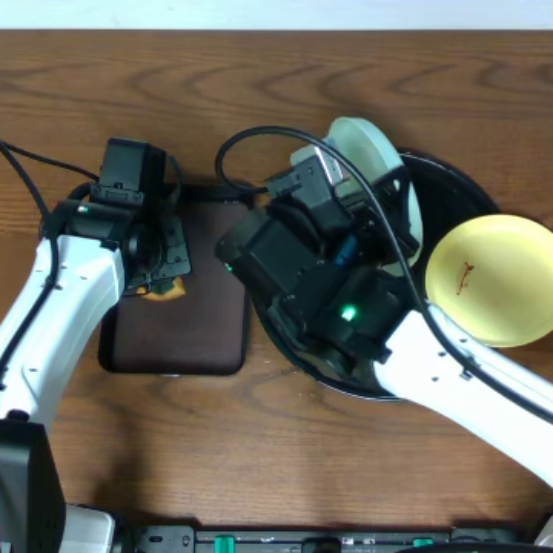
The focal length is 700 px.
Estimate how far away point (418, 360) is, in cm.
48.4
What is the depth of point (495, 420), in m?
0.454
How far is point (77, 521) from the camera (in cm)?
60.0
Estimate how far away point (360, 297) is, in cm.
52.1
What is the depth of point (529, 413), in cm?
44.6
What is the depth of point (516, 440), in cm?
44.9
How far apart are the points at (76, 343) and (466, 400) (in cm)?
28.3
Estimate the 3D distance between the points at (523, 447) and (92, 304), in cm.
32.7
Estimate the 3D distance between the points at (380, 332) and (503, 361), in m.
0.086
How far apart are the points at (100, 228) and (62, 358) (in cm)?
12.7
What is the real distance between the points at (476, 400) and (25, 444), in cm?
28.5
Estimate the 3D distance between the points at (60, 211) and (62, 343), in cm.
14.4
